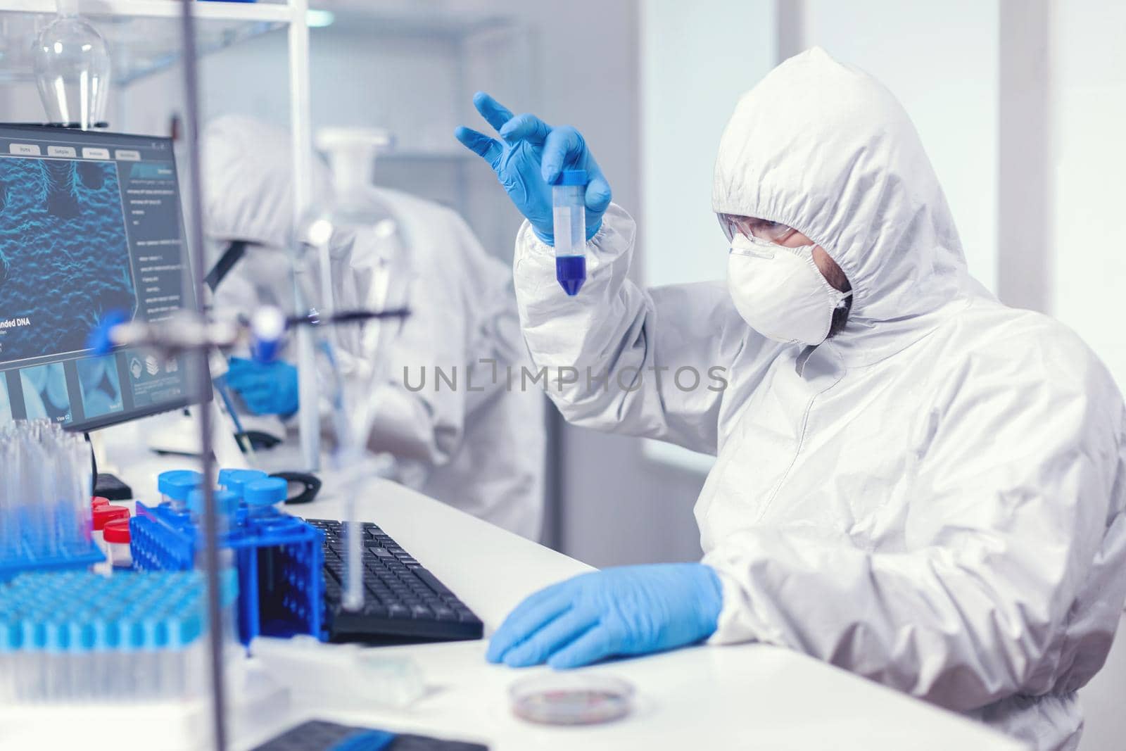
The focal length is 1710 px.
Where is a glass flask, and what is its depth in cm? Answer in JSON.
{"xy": [358, 287], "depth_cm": 116.0}
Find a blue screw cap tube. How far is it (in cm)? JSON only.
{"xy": [570, 229], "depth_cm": 171.9}
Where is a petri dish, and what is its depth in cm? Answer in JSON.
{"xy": [571, 698], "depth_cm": 119.6}
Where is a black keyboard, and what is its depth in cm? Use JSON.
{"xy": [391, 596], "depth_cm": 136.6}
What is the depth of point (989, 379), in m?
1.529
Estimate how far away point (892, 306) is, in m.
1.643
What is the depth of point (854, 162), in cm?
160.9
